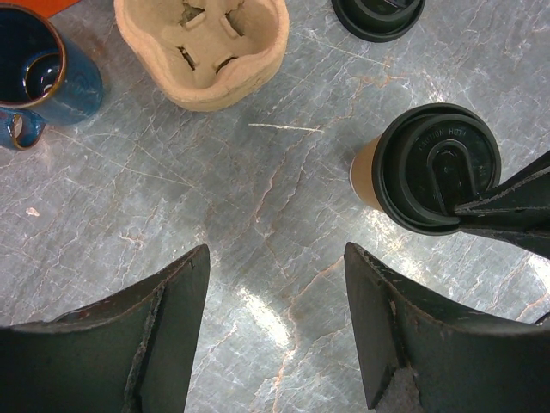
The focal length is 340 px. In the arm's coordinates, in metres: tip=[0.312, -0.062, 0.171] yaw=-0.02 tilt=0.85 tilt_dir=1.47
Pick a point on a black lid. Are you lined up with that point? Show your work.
Black lid: at (375, 21)
Where the gripper would land if lowered vertically: (262, 222)
Error right in the image ~ 0.098 m
Error up in the image ~ 0.178 m
Image right, in the arm's axes = (cos(yaw), sin(yaw)) = (cos(-0.02), sin(-0.02)) = (1.000, -0.020)
Image up, in the arm's axes = (-sin(yaw), cos(yaw)) = (0.020, 1.000)
Move = error right * image right + error up * image up = 0.098 * (1.000, -0.020) + 0.178 * (0.020, 1.000) = (0.102, 0.176) m
Target = tip + move = (0.312, -0.062) + (0.102, 0.176) = (0.414, 0.114) m
Distance to move = sqrt(0.102**2 + 0.176**2) = 0.203 m
Lined up (within 0.02 m)? 0.203 >= 0.02, so no
